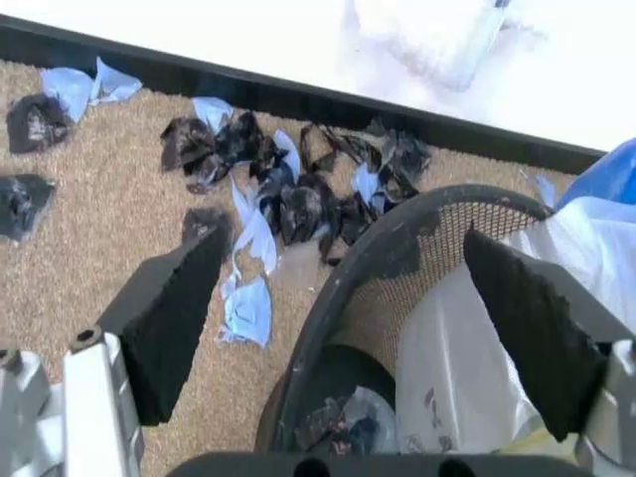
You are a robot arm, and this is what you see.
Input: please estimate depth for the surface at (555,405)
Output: 8.4 cm from the camera.
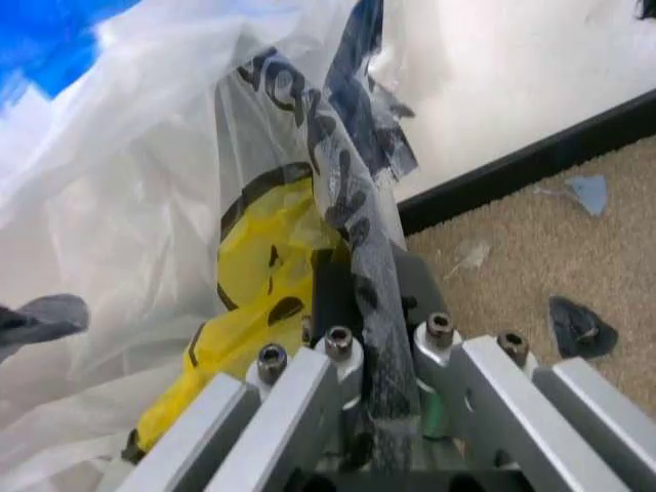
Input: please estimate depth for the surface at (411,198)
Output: 46.8 cm from the camera.
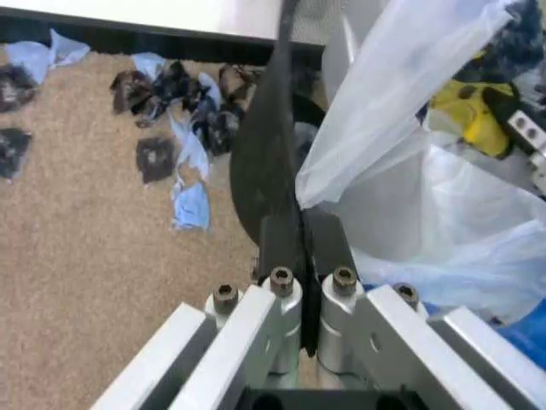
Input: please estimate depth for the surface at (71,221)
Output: 39.4 cm from the camera.
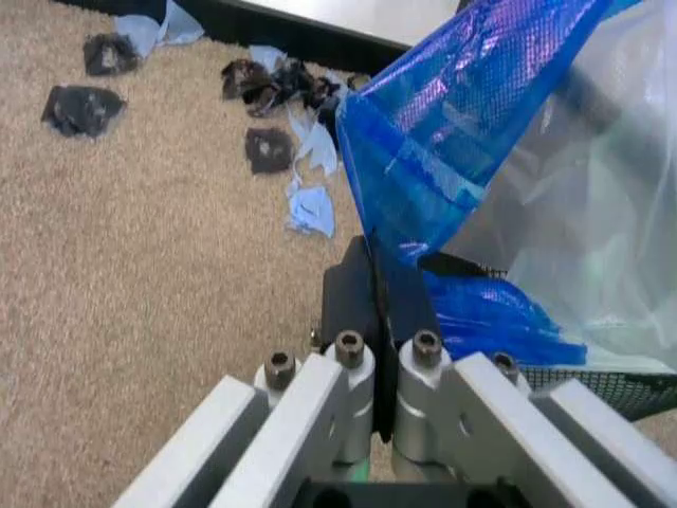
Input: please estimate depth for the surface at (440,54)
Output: 10.9 cm from the camera.
